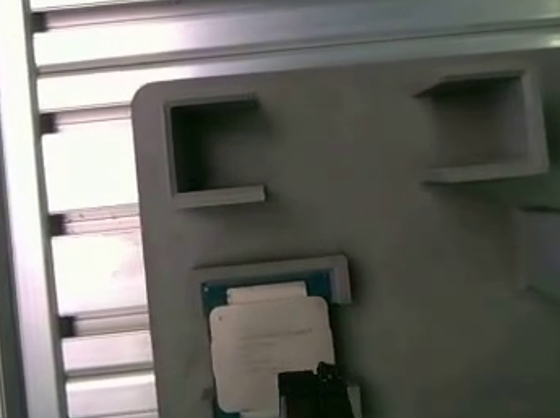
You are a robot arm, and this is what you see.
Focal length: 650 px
Input: Estimate, in the real 3D scene, the distance from pixel (557, 334) to pixel (193, 315). Report lengths in cm.
Output: 14 cm.
Input: Work out how far pixel (210, 332) is from the camera's viewpoint. Report lengths in cm.
Output: 24 cm.
Input: is the camera less than 10 cm away from pixel (62, 162)
Answer yes or no.
Output: No.
Input: depth from camera for pixel (86, 85)
Report lengths in cm.
Output: 25 cm.
Input: how far away is pixel (62, 162) from pixel (210, 332)
Report lengths in cm.
Output: 9 cm.
Input: From this vantage point, how far off is pixel (193, 315), in cm?
Output: 24 cm.
